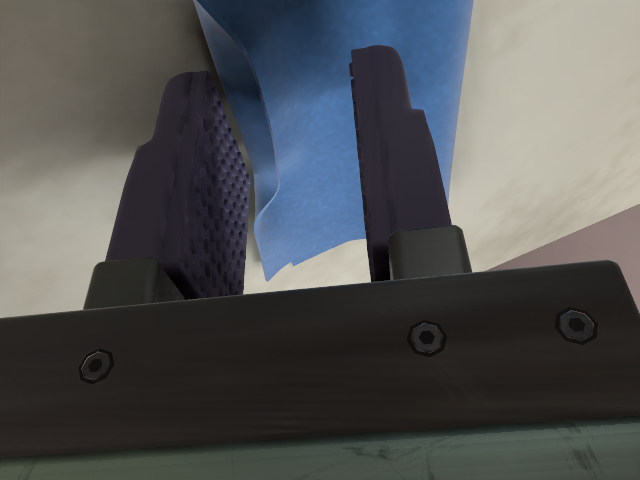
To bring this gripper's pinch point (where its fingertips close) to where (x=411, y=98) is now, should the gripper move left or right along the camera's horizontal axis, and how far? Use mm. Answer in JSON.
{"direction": "right", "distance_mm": 32}

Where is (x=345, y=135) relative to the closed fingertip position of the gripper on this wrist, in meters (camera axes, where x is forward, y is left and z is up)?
(0.029, -0.014, 0.003)

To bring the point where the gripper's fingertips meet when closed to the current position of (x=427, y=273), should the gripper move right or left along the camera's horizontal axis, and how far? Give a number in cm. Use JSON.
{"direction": "right", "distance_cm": 2.2}

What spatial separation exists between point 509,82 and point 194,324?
5.81 inches

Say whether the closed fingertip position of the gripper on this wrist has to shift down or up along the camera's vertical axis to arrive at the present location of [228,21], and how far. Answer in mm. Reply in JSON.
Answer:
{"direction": "up", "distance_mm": 18}

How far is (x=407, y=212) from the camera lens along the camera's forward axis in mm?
82

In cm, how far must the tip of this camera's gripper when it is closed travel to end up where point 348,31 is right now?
2.7

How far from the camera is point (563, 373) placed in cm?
5.9

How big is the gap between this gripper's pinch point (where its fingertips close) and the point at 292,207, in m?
0.047

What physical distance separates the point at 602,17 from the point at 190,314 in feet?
0.558

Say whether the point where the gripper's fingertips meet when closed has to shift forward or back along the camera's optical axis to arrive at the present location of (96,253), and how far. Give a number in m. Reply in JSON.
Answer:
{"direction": "forward", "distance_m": 0.027}

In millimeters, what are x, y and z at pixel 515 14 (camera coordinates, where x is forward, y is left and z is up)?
(152, -58, 67)

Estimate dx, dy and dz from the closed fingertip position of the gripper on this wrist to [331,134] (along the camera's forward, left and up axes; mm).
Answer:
(27, -10, 3)

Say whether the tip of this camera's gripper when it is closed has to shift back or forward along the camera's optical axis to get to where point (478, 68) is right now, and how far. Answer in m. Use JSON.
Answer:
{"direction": "forward", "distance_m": 0.035}

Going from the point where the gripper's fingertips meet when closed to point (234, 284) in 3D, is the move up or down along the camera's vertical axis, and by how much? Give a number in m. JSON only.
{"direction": "down", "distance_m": 0.039}

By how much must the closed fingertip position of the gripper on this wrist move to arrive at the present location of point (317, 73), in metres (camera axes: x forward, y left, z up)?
(0.009, -0.006, 0.015)

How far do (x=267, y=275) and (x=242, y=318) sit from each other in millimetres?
117

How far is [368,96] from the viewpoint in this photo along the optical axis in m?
0.101

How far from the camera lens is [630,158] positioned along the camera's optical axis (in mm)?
253

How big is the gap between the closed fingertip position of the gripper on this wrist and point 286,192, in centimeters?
4.0
